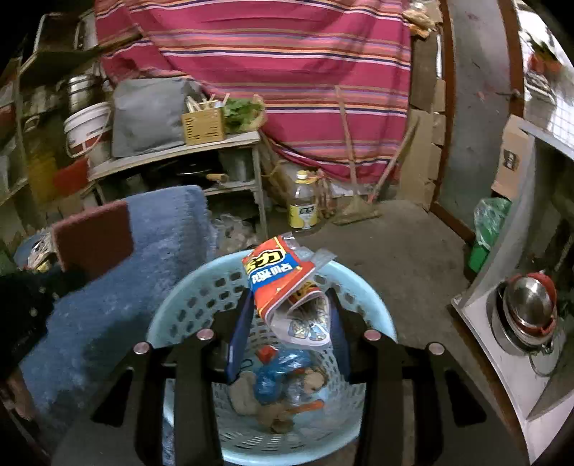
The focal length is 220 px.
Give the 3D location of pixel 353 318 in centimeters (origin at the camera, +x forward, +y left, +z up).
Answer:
(8.7, -2.8, -3.6)

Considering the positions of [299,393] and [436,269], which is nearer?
[299,393]

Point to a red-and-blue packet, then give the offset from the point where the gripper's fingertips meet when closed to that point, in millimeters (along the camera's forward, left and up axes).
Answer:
[283,279], offset (-16, 3, 14)

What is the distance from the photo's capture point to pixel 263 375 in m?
0.32

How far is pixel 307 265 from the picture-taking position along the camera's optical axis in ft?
0.38

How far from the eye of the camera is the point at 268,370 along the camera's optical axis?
32.2cm

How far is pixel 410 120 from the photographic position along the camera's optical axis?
1177 mm

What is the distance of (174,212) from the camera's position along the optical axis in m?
0.40

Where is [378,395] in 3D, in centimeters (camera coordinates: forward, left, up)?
(4.5, -2.5, -4.4)

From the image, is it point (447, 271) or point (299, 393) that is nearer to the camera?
point (299, 393)

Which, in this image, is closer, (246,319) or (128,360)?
(128,360)

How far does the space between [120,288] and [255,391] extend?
271mm

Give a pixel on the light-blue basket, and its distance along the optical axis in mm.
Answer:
[186,305], 238 mm

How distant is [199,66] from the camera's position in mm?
809

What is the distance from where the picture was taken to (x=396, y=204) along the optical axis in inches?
57.03

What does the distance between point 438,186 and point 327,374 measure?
143.2cm

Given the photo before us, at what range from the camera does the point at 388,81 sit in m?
1.01

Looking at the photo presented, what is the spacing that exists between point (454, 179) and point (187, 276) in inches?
59.24

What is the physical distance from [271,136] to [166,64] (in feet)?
2.43
